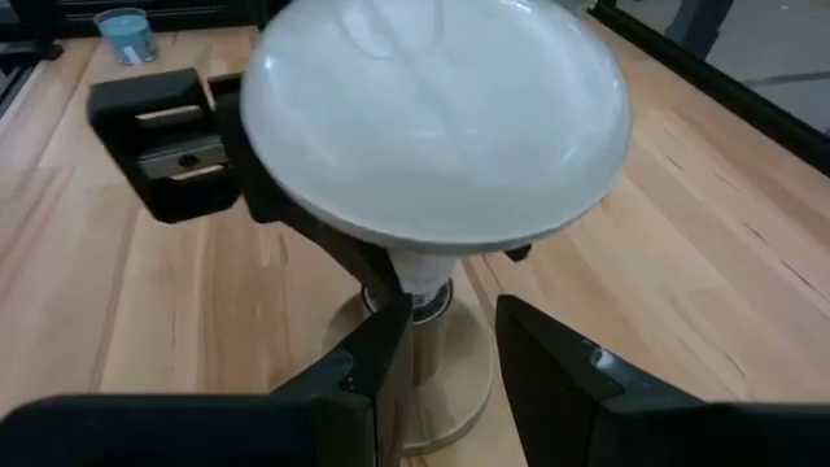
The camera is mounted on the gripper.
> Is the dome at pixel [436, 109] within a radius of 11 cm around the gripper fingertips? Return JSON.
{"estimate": true}
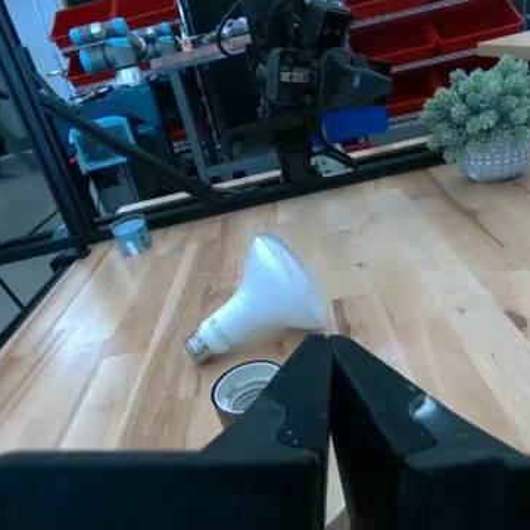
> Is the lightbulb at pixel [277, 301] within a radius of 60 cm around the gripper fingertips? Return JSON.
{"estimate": true}
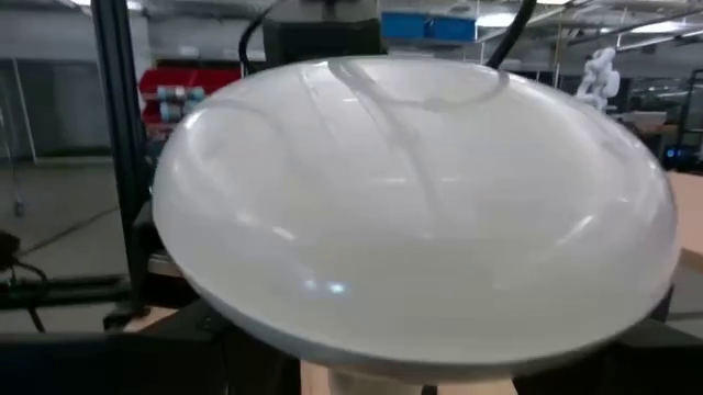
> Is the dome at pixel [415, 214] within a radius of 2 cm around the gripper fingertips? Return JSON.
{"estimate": false}
